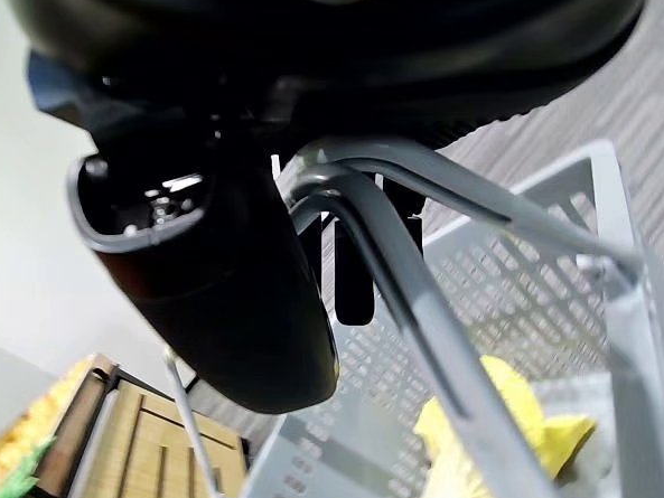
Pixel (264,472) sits 297 millimeters from the camera.
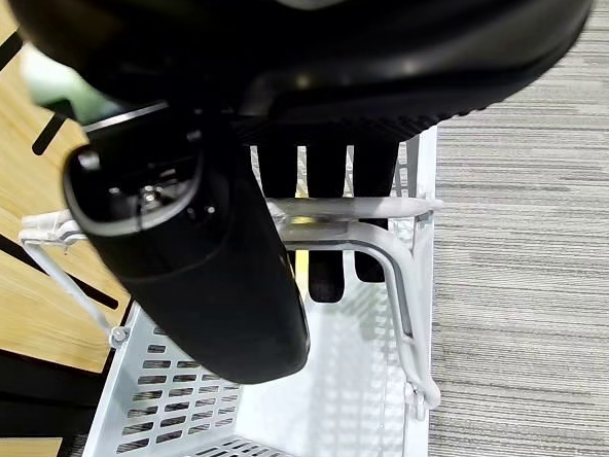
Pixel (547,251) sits 657 millimeters from the camera.
